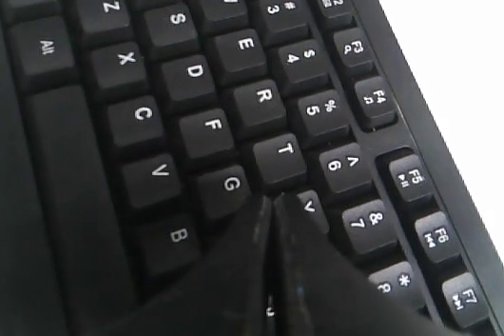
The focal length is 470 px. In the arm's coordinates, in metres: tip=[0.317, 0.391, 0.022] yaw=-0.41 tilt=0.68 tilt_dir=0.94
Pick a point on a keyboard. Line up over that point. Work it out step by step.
Keyboard: pixel (167, 67)
Where the gripper would land: (260, 255)
Gap right in the image ≈ -0.030 m
Gap up in the image ≈ 0.056 m
Image right, in the arm's axes = (cos(yaw), sin(yaw)) = (cos(-0.41), sin(-0.41)) = (0.917, -0.399)
Image up, in the arm's axes = (-sin(yaw), cos(yaw)) = (0.399, 0.917)
Move = gap right * image right + gap up * image up = -0.030 * (0.917, -0.399) + 0.056 * (0.399, 0.917) = (-0.005, 0.063) m
Goal = tip + move = (0.317, 0.391) + (-0.005, 0.063) = (0.312, 0.454) m
Length of the move = sqrt((-0.005)^2 + 0.063^2) = 0.063 m
Lined up before moving (within 0.02 m)? 0.063 >= 0.02, so no
